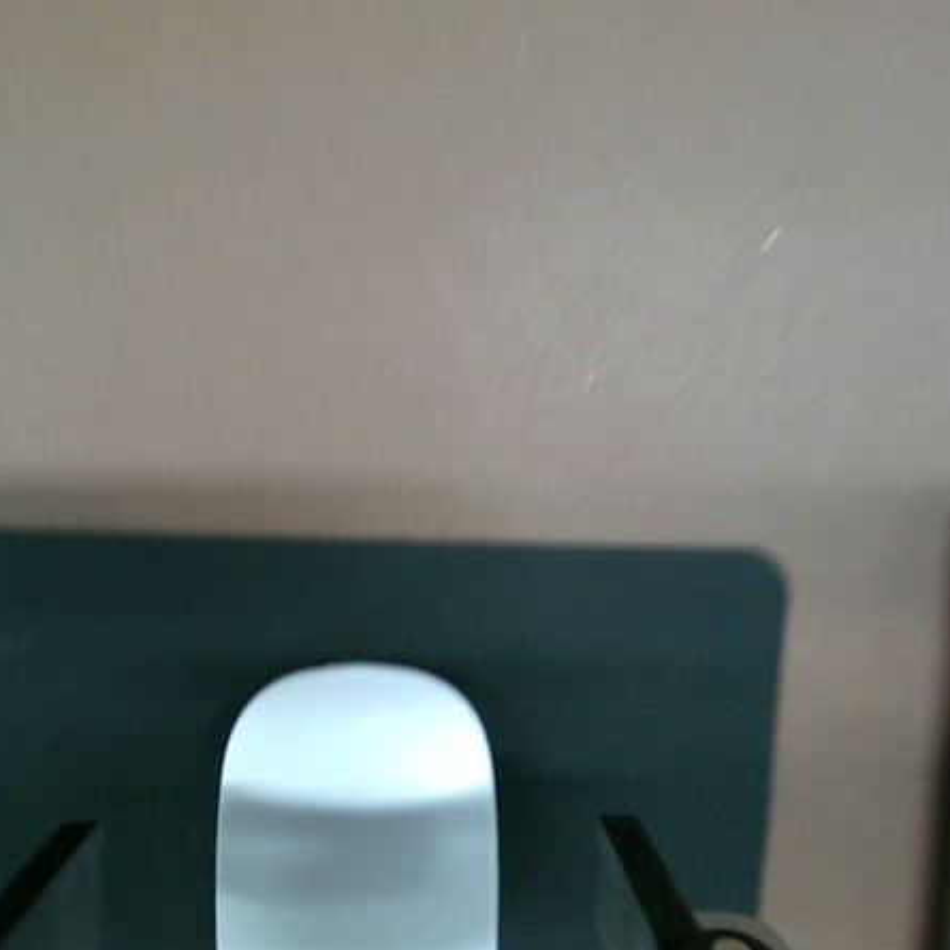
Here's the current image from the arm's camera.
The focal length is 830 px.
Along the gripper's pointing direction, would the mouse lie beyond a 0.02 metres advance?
No
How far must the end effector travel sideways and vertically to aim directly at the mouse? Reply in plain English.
You'd go 0.001 metres to the left and 0.011 metres down.
